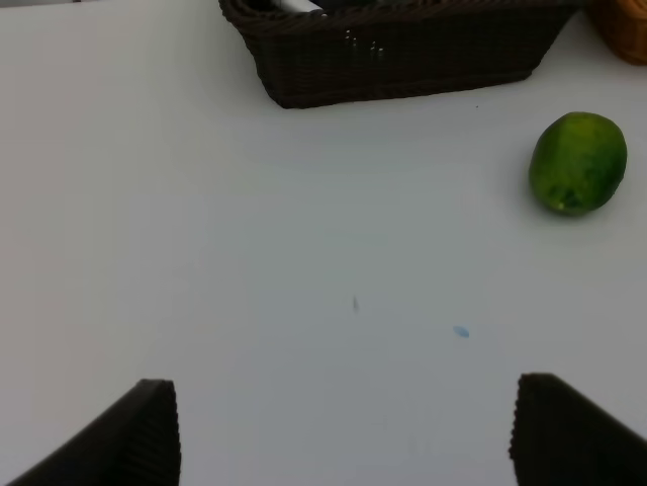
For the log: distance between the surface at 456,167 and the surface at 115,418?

36.8 centimetres

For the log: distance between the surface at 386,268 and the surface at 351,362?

6.7 centimetres

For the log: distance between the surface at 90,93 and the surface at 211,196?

15.4 centimetres

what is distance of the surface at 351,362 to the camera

34.6 centimetres

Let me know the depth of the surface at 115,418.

9.4 centimetres

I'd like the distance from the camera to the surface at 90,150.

45.4 centimetres

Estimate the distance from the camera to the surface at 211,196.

42.3 centimetres

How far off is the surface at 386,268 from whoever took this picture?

38.3 centimetres

